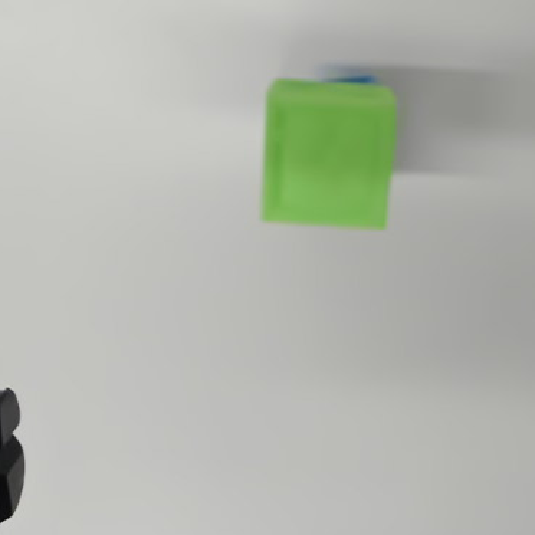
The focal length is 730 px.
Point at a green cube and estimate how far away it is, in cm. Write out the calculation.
Pixel: (331, 131)
Endpoints: (265, 150), (392, 157)
Span in pixels = √((392 − 265)² + (157 − 150)²) = 127 px
Actual span ≈ 5.3 cm
Distance from the camera = focal length × actual span ÷ span in pixels = 730 × 5.3 ÷ 127 = 30.5 cm
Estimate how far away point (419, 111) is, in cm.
39.9
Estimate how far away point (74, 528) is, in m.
0.482
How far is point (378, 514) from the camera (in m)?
0.476
